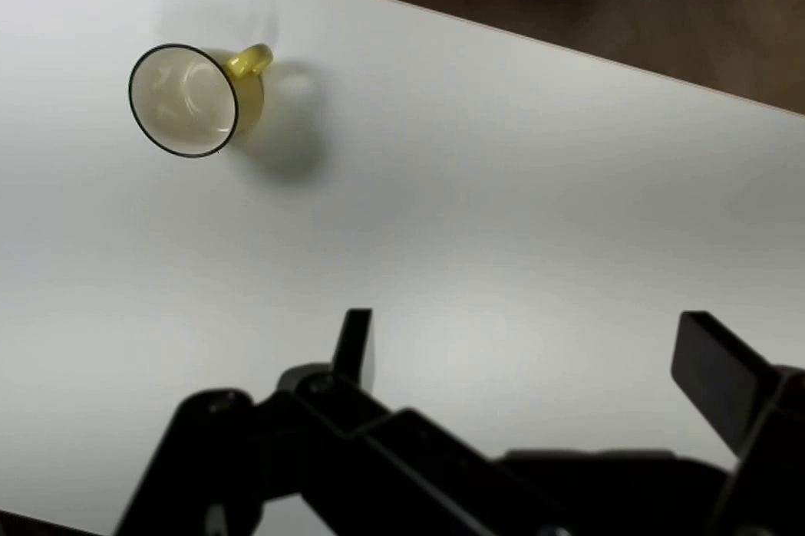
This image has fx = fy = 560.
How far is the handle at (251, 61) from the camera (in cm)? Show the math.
Physical size ≈ 4.5 cm
Opposite edges: (230, 74), (271, 50)
Size in the image = sqrt((271 - 230)^2 + (74 - 50)^2) = 48 px
Depth = focal length * physical size / size in the image = 560 * 4.5 / 48 = 52.5 cm
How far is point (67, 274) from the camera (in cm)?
67.1
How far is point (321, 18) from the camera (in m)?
0.541
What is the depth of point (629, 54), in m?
1.227
